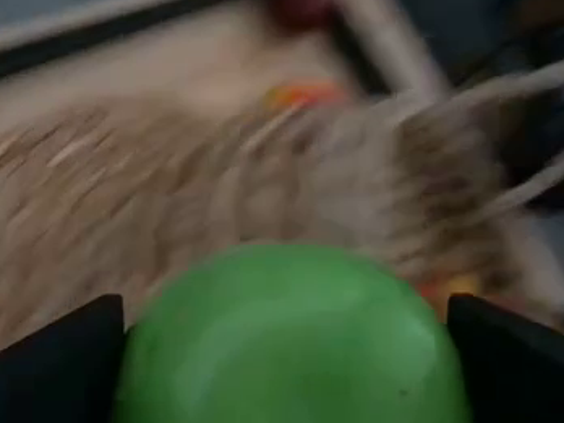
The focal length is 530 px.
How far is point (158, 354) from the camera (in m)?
0.089
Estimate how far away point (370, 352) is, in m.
0.084
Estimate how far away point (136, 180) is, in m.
0.445
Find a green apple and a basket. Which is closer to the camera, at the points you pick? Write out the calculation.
Green apple: at (292, 410), depth ~ 8.2 cm
Basket: at (127, 185), depth ~ 43.9 cm
Depths: 8.2 < 43.9
Closer: green apple
